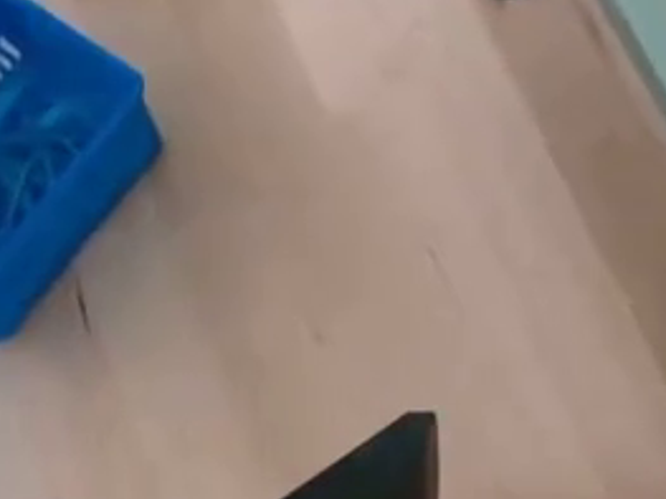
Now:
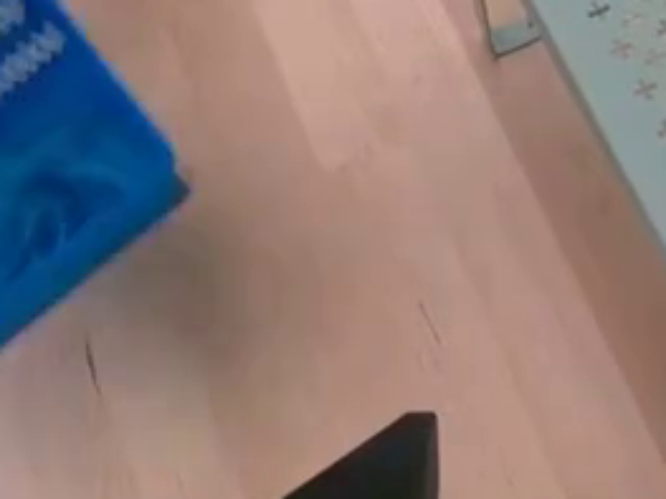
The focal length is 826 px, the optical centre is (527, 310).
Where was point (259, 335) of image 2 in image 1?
[263, 282]
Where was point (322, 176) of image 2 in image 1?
[324, 119]
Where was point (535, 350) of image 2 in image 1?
[547, 295]
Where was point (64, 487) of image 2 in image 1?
[61, 439]
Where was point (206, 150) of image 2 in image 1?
[201, 92]
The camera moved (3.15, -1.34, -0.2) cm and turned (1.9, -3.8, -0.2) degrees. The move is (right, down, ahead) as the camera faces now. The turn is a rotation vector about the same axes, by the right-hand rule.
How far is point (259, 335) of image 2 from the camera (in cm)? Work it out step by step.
Match in image 1: (263, 282)
Lens distortion: small
Corrected for the turn = (263, 282) rotated by (-1.9, 3.8, 0.2) degrees = (322, 309)
Shift in x = 322 − 259 = 63 px
Pixels from centre = 322 − 527 = -205 px
Depth = (focal length × move right − pixels from centre × move ahead) / shift = (826 × 3.15 − (-205) × (-0.2)) / 63 = (2601.9 − 41) / 63 = 2560.9 / 63 = 40.6 cm
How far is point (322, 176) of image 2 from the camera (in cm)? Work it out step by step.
Match in image 1: (324, 119)
Lens distortion: small
Corrected for the turn = (324, 119) rotated by (-1.9, 3.8, 0.2) degrees = (383, 149)
Shift in x = 383 − 322 = 61 px
Pixels from centre = 383 − 527 = -144 px
Depth = (focal length × move right − pixels from centre × move ahead) / shift = (826 × 3.15 − (-144) × (-0.2)) / 61 = (2601.9 − 28.8) / 61 = 2573.1 / 61 = 42.2 cm
